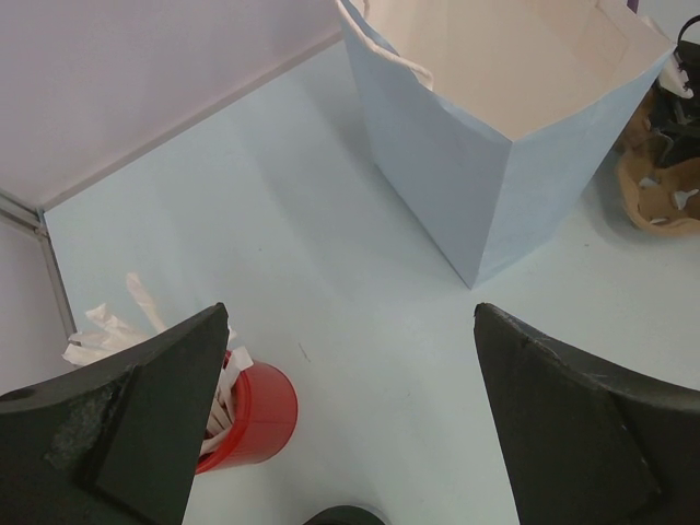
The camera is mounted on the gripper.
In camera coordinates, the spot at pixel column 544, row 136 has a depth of 23.4 centimetres.
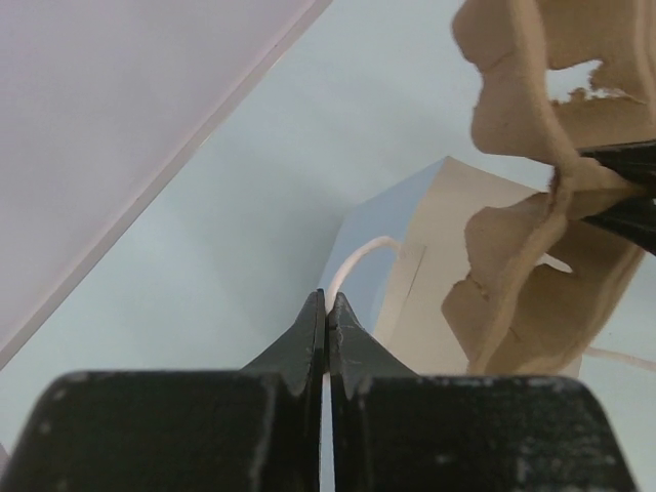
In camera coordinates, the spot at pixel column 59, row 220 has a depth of 52.8 centimetres.
